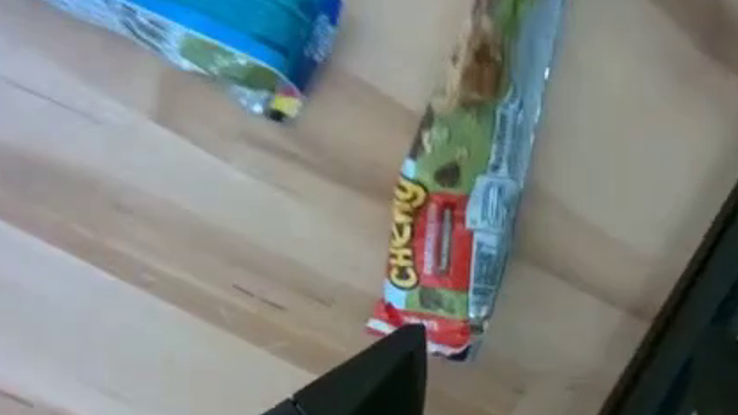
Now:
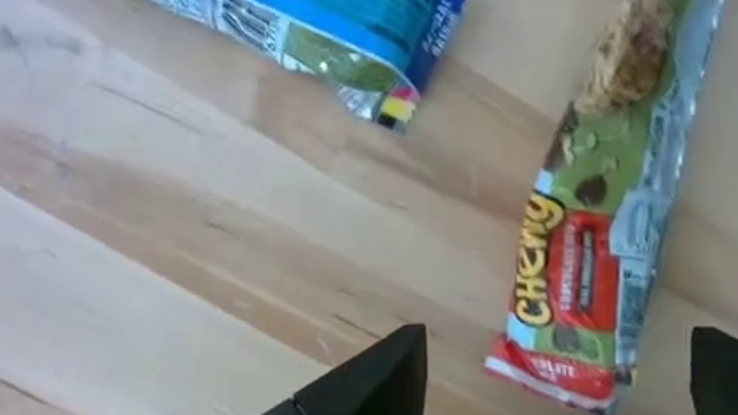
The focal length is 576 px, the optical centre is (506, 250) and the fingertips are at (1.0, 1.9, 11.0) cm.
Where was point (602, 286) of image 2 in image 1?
[458, 254]
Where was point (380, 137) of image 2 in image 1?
[270, 129]
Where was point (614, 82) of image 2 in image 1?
[461, 86]
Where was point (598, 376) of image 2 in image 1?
[457, 329]
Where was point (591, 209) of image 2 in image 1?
[449, 191]
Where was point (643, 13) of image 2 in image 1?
[481, 31]
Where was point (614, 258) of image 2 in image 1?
[469, 230]
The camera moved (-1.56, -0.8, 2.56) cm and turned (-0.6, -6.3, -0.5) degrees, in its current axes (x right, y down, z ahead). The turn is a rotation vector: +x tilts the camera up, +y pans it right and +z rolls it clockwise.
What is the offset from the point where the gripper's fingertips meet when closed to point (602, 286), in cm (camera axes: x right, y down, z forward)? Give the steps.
Match in image 1: (458, 254)
Lens distortion: small
With the camera's turn undone = (458, 254) rotated by (0.6, 6.3, 0.5) degrees = (521, 248)
Shift in x = 521 - 602 = -81 px
Pixels from centre = 521 - 506 = 15 px
Depth = (focal length · move right - pixels from centre · move ahead) / shift = (576 · (-1.56) - 15 · 2.56) / (-81) = (-898.56 - 38.4) / (-81) = -936.96 / (-81) = 11.6 cm
Right of the camera = (x - centre x) · depth / focal length = (602 - 506) · 11.6 / 576 = 1.9 cm
Down from the camera = (y - centre y) · depth / focal length = (286 - 250) · 11.6 / 576 = 0.7 cm
From the fingertips = (right, down, depth) - fingertips = (1.9, 0.7, 11.6) - (1.0, 1.9, 11.0) = (0.9, -1.2, 0.6) cm
Between the fingers? maybe
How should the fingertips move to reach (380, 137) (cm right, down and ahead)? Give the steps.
Match in image 1: (270, 129)
Lens distortion: small
With the camera's turn undone = (270, 129) rotated by (0.6, 6.3, 0.5) degrees = (342, 126)
Shift in x = 342 - 380 = -38 px
Pixels from centre = 342 - 506 = -164 px
Depth = (focal length · move right - pixels from centre · move ahead) / shift = (576 · (-1.56) - (-164) · 2.56) / (-38) = (-898.56 - (-419.84)) / (-38) = -478.72 / (-38) = 12.6 cm
Right of the camera = (x - centre x) · depth / focal length = (380 - 506) · 12.6 / 576 = -2.8 cm
Down from the camera = (y - centre y) · depth / focal length = (137 - 250) · 12.6 / 576 = -2.5 cm
From the fingertips = (right, down, depth) - fingertips = (-2.8, -2.5, 12.6) - (1.0, 1.9, 11.0) = (-3.8, -4.4, 1.6) cm
Between the fingers? no
